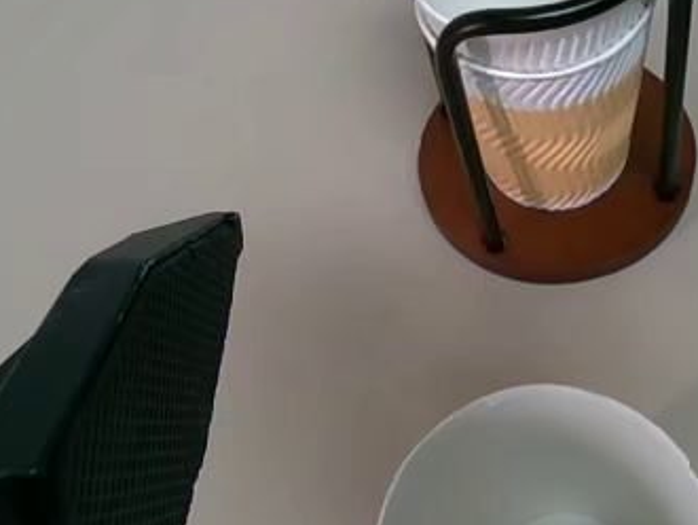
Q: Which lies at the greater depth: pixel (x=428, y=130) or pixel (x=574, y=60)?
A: pixel (x=428, y=130)
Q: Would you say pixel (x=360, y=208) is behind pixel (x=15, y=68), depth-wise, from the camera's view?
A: no
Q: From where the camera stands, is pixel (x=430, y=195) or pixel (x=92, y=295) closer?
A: pixel (x=92, y=295)
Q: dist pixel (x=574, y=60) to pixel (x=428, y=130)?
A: 11.5 cm
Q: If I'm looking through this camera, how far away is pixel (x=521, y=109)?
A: 23.5 cm
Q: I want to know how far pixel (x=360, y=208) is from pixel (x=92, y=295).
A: 25.3 cm
